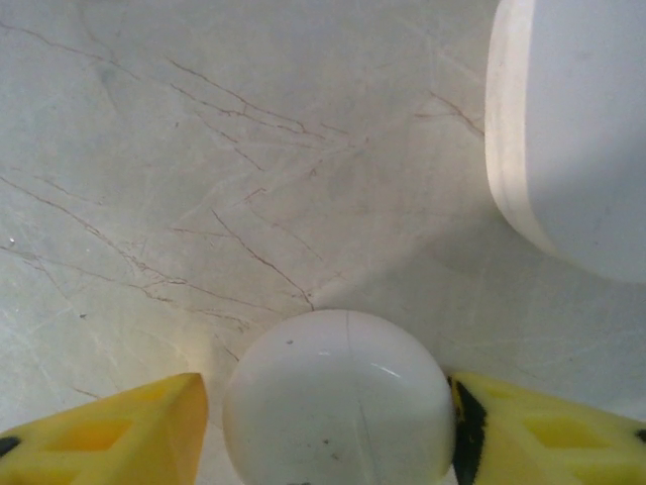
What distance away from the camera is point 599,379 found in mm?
91

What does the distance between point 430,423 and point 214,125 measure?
0.07m

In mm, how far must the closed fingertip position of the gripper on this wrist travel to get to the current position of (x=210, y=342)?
30

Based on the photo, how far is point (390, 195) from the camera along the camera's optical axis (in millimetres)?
84

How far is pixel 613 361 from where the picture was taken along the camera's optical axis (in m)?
0.09

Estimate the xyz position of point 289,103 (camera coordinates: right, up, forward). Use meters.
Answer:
(-0.006, 0.029, 0.081)

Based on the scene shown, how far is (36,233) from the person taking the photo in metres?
0.09

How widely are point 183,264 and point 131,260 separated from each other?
12mm

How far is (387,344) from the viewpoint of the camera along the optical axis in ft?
0.26

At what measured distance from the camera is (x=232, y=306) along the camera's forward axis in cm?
9.3

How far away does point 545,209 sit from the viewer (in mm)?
61

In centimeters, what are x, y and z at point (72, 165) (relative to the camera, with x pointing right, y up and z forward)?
(-5.5, 1.8, 8.8)

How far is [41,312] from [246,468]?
6.3 cm

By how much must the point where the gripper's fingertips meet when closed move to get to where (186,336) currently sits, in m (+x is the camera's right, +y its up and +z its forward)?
(-0.033, 0.013, 0.003)

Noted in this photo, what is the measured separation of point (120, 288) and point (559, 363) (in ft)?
0.34

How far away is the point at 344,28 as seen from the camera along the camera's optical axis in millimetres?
77

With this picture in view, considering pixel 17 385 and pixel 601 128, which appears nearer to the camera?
pixel 601 128

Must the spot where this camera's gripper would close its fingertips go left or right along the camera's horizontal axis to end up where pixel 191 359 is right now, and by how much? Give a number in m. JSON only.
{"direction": "left", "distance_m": 0.033}

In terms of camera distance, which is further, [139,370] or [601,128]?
[139,370]

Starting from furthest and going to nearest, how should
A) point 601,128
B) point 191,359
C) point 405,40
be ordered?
point 191,359 > point 405,40 > point 601,128

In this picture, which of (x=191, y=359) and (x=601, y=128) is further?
(x=191, y=359)

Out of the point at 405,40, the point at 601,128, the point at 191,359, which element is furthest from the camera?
the point at 191,359

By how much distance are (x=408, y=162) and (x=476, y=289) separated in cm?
3.2

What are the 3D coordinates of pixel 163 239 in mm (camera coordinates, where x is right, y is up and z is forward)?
(-35, 1, 90)

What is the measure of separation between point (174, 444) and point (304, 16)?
0.09 m

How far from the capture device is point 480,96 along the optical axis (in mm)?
79
